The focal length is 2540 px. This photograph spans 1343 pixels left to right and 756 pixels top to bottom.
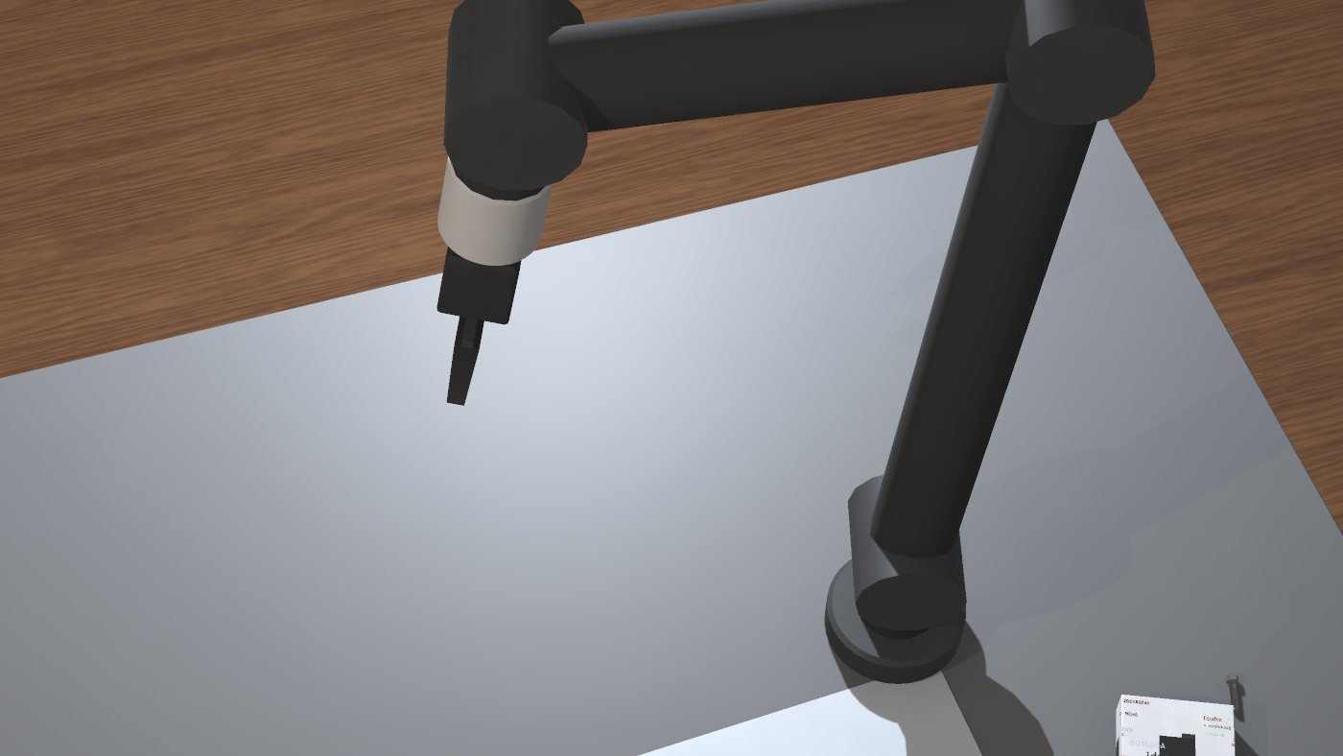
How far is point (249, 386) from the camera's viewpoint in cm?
225.8

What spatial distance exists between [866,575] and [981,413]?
0.725 feet

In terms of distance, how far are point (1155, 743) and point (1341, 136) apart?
163.3 centimetres

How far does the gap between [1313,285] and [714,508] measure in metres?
1.385

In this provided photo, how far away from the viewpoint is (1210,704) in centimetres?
205.7

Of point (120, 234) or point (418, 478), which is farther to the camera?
point (120, 234)

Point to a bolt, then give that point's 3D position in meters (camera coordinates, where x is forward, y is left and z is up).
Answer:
(1232,684), at (2.092, -0.462, -0.253)

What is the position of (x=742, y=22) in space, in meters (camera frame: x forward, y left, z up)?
(1.542, -0.043, 0.216)

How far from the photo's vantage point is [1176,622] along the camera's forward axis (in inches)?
84.05

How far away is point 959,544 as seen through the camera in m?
2.015

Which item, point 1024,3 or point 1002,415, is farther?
point 1002,415

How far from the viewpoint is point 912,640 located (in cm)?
207.7

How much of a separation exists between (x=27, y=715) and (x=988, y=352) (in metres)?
0.853

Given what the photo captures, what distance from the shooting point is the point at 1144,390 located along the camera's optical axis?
2275mm

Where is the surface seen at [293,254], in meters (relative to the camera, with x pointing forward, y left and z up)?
(3.293, 0.491, 0.160)

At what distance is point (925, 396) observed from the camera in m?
1.825

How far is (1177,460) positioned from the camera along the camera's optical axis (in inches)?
87.88

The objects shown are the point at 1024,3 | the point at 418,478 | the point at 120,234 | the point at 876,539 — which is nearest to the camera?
the point at 1024,3
